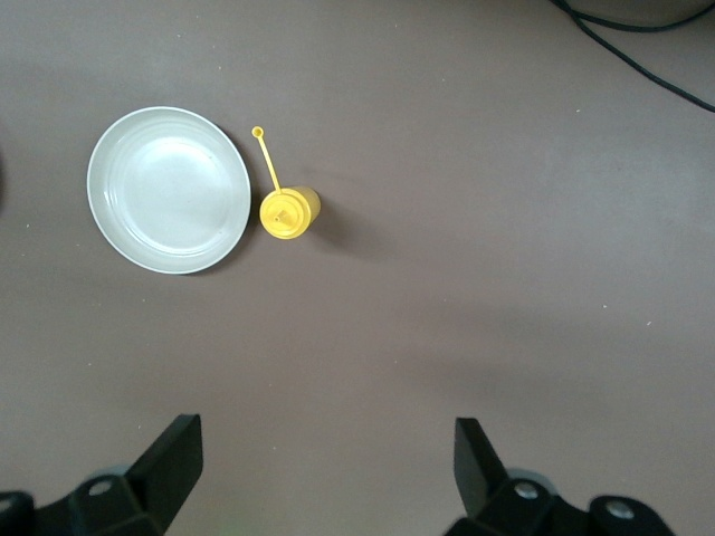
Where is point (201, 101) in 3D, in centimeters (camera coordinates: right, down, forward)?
(-19.2, -20.5, 52.1)

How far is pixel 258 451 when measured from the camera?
2.003 feet

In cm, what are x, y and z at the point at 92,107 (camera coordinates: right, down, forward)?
(-32.8, -19.9, 52.4)

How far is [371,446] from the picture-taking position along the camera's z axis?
0.61m

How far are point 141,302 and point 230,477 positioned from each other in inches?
11.07

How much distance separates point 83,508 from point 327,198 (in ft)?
1.52

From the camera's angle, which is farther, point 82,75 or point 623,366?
point 623,366

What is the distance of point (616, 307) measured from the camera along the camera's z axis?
1.846 feet

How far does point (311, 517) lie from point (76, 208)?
0.54 m

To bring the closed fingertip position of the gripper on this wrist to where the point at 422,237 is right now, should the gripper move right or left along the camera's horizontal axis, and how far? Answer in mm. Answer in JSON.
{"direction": "right", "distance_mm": 90}

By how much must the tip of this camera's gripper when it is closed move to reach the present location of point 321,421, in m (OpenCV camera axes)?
(-0.044, 0.151, 0.436)

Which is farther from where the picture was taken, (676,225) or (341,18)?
(676,225)

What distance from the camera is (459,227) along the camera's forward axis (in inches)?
21.44

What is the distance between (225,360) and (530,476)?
1.504 ft

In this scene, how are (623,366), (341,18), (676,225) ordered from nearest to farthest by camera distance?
(341,18) < (676,225) < (623,366)

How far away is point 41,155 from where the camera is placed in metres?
0.54

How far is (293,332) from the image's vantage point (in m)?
0.57

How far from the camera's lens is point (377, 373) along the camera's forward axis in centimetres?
58.4

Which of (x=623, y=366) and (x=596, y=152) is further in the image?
(x=623, y=366)

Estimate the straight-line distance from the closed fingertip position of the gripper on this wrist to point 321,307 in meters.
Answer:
0.41

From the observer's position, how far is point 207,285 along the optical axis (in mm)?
565

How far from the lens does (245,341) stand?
0.58 meters

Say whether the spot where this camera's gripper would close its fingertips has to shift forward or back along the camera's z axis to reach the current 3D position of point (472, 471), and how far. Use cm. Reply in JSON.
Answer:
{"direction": "back", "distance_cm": 4.0}

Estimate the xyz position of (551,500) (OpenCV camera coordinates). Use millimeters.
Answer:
(45, 55, 101)

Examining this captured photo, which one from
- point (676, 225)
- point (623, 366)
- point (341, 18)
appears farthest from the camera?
point (623, 366)

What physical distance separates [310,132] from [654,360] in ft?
1.78

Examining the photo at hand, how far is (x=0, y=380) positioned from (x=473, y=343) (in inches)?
25.68
